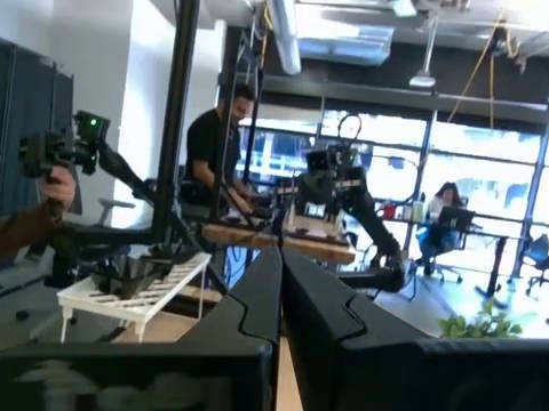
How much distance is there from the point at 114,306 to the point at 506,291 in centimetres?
502.7

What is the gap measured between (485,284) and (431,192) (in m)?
1.279

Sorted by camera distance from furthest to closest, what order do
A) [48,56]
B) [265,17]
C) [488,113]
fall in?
1. [488,113]
2. [265,17]
3. [48,56]

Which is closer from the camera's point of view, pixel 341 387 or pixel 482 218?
pixel 341 387

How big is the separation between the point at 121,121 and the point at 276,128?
1873mm

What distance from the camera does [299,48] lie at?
438.1cm

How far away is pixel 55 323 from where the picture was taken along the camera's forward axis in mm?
2254

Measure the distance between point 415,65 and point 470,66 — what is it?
0.613 m

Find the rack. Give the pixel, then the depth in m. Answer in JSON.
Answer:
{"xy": [158, 301], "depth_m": 0.535}

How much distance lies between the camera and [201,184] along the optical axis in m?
2.176

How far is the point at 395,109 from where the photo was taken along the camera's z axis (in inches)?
180.04

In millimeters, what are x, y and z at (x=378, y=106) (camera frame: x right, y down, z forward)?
(1253, -1208, 4600)

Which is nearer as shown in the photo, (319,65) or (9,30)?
(9,30)

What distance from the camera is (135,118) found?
3682 millimetres

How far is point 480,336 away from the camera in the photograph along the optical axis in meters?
0.692

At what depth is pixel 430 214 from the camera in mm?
4344

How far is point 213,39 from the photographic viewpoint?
4.092 meters

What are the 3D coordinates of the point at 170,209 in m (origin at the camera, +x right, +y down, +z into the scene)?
(-0.235, 0.009, 0.831)
